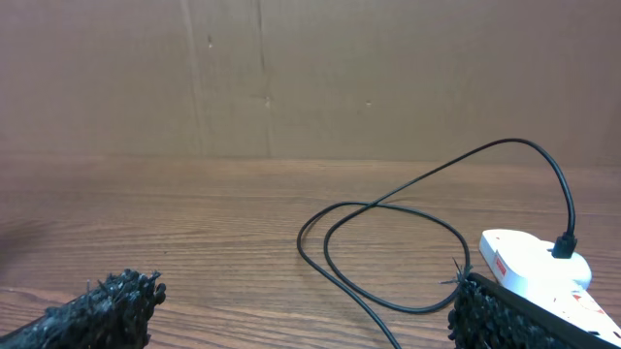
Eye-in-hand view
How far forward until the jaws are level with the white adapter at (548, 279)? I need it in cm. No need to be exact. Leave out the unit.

13

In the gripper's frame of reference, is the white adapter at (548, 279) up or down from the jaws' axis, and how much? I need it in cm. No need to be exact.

down by 12

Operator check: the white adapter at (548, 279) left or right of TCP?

right

